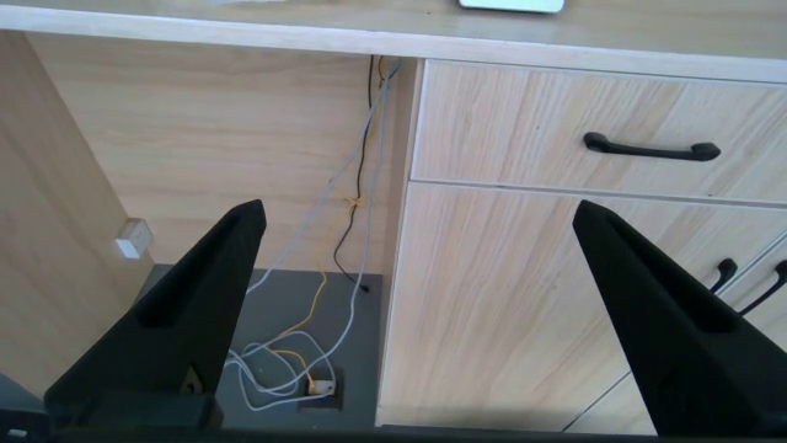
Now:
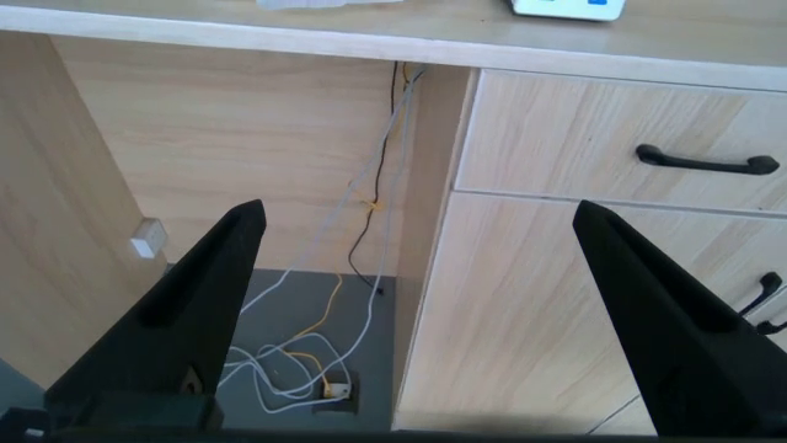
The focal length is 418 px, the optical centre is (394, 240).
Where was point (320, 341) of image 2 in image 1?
[305, 339]
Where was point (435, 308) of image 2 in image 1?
[405, 300]
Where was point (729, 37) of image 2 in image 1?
[672, 28]
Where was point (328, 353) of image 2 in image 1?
[313, 351]
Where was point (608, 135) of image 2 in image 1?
[554, 124]
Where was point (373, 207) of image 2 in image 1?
[355, 204]
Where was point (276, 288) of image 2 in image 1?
[258, 287]
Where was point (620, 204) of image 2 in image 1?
[574, 193]
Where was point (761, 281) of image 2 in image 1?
[719, 267]
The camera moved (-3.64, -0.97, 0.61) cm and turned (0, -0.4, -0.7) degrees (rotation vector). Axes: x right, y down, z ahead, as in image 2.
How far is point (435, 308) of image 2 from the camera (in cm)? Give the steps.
In image 1: (405, 300)
Lens distortion: small
Without the rotation = (405, 300) rotated by (0, 0.4, 0.7) degrees = (407, 300)
Parallax in x = 407 - 435 = -28 px
Pixels from centre = 407 - 394 = 13 px
Depth = (focal length × move right - pixels from centre × move ahead) / parallax = (418 × (-3.64) - 13 × 0.61) / (-28) = (-1521.52 - 7.93) / (-28) = -1529.45 / (-28) = 54.6 cm
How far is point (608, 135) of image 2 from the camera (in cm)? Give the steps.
In image 1: (554, 124)
Lens distortion: small
Without the rotation = (554, 124) rotated by (0, 0.4, 0.7) degrees = (559, 126)
Parallax in x = 559 - 608 = -49 px
Pixels from centre = 559 - 394 = 165 px
Depth = (focal length × move right - pixels from centre × move ahead) / parallax = (418 × (-3.64) - 165 × 0.61) / (-49) = (-1521.52 - 100.65) / (-49) = -1622.17 / (-49) = 33.1 cm
